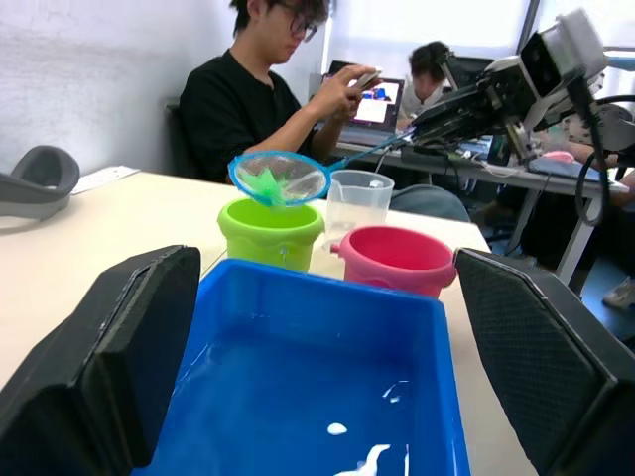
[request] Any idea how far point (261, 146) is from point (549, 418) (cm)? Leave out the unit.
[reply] 84.4
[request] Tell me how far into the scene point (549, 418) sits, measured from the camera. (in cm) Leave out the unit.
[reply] 6.2
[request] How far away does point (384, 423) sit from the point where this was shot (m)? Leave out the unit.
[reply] 0.270
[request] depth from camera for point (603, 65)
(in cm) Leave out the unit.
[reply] 25.6
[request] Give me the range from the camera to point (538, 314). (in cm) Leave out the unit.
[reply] 6.6
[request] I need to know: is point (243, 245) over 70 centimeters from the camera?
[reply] no
